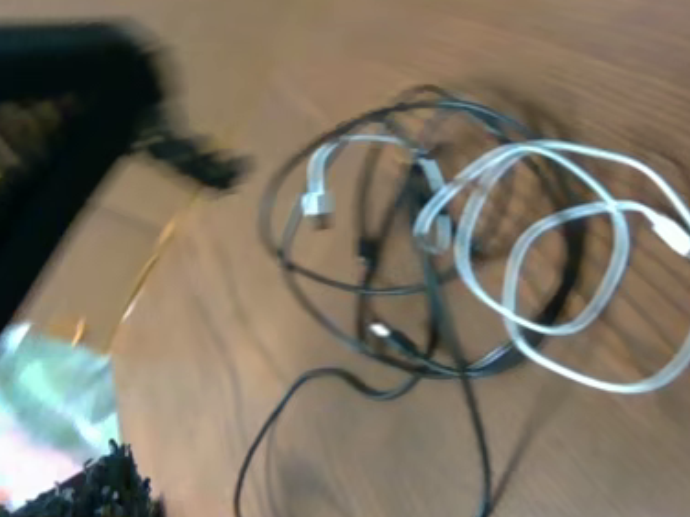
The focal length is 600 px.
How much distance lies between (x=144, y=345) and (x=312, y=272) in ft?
1.189

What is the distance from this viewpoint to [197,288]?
2.349 feet

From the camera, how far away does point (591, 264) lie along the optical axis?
0.303 m

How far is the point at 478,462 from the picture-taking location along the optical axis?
31.5 cm

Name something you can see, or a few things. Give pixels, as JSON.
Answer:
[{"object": "thin white cable", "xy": [687, 242]}]

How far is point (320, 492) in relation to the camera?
412 mm

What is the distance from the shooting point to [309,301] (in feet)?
1.683

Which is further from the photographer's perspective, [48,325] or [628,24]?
[48,325]

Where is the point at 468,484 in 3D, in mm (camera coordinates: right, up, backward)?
(68, -123, -315)

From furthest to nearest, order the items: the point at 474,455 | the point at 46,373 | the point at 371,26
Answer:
the point at 46,373 > the point at 371,26 > the point at 474,455

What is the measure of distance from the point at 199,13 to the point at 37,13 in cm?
16.8

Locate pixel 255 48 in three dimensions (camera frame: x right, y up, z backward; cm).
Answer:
(-11.0, 26.7, -78.1)

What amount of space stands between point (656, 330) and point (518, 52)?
0.237 meters

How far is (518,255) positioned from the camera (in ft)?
1.133

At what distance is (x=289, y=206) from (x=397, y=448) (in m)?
0.306

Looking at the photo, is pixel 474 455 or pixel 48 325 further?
pixel 48 325

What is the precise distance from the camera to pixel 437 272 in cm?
39.7

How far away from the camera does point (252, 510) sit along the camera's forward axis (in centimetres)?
46.8
